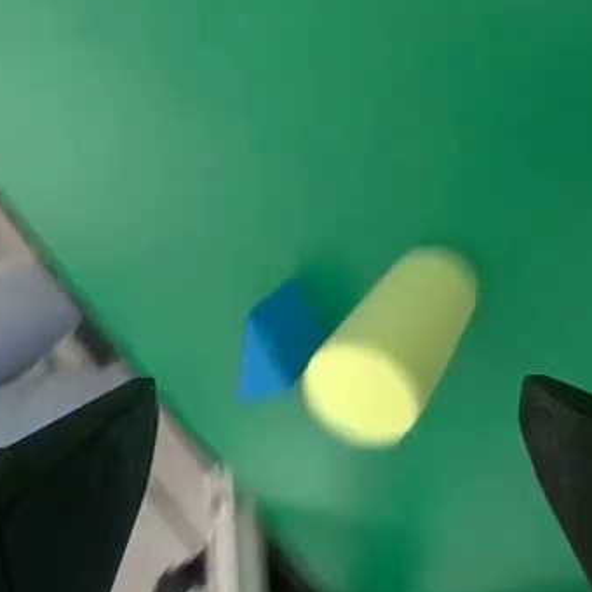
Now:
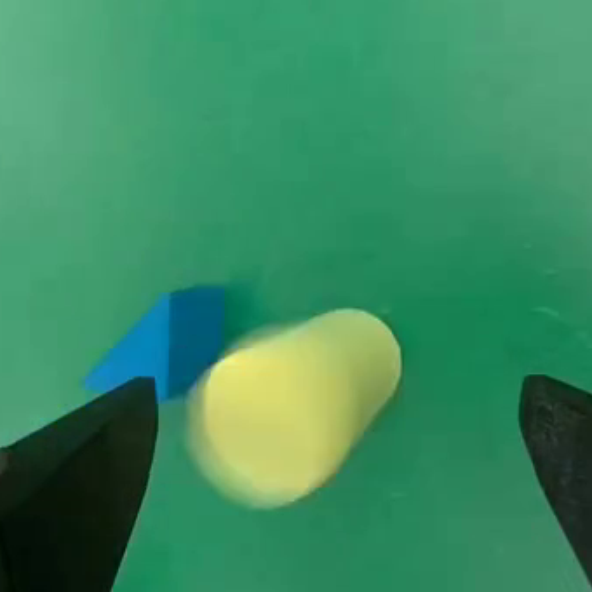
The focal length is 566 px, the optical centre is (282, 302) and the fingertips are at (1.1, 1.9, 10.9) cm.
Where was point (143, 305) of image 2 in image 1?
[243, 315]
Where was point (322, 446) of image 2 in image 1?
[413, 390]
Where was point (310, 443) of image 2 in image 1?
[402, 392]
